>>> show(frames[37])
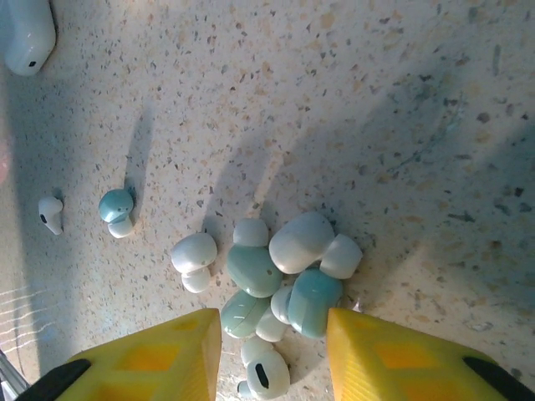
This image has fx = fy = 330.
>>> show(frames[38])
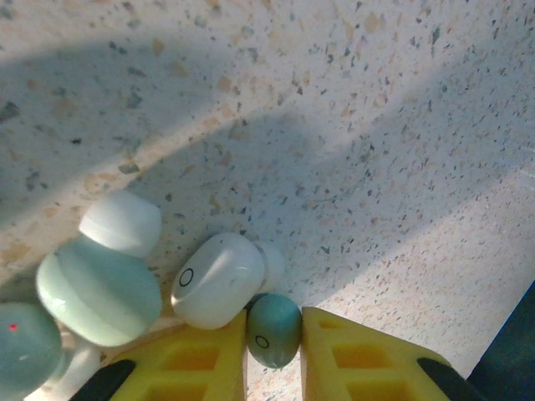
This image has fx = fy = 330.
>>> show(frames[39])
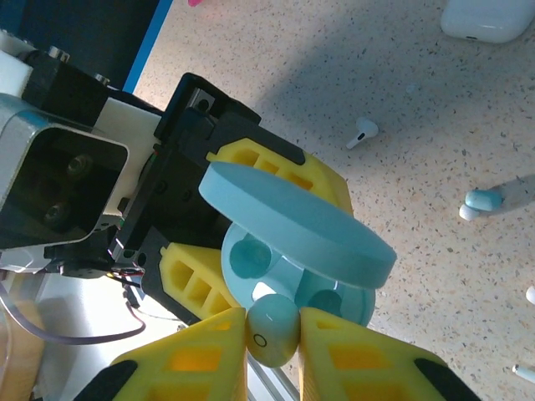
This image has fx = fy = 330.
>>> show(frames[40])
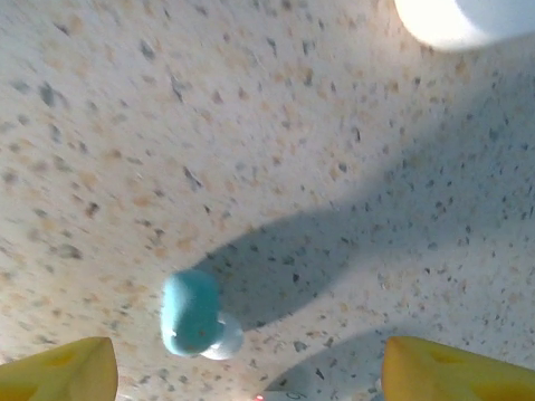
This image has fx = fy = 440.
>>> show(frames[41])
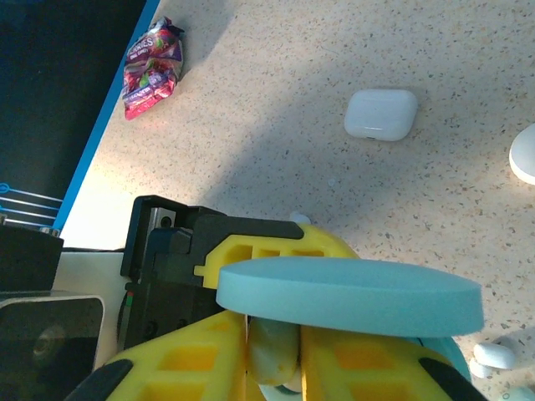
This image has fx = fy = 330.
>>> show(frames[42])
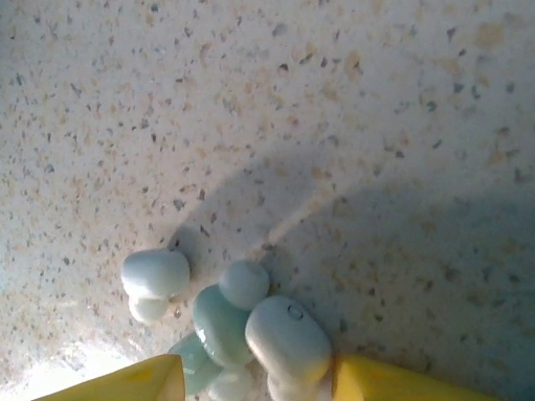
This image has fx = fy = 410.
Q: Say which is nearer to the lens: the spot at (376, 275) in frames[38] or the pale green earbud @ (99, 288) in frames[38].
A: pale green earbud @ (99, 288) in frames[38]
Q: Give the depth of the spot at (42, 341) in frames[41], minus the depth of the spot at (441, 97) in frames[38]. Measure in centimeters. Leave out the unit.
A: -2.7
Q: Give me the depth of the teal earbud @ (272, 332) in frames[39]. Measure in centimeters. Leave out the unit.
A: 8.3
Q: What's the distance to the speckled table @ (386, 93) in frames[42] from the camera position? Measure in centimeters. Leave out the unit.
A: 8.2
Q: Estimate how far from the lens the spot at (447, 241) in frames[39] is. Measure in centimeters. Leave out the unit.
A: 24.6
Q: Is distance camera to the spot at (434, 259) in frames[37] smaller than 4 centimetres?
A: No
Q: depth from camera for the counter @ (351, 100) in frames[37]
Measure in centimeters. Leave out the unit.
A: 8.9
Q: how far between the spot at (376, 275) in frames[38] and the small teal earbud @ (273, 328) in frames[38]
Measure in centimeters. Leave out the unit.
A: 6.4
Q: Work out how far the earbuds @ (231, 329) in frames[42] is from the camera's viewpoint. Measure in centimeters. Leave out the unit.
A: 9.7
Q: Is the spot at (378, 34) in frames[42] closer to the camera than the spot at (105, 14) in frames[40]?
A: Yes
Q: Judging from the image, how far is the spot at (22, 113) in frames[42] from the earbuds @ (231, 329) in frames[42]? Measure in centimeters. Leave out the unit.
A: 13.0
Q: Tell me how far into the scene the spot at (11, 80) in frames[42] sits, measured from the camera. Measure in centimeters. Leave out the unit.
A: 16.4
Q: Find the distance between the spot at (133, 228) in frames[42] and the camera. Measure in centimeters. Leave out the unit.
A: 13.2
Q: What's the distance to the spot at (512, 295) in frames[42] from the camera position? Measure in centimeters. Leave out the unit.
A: 7.4
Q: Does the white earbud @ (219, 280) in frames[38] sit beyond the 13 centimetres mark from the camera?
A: No
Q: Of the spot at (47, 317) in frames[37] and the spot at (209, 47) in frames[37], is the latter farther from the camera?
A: No
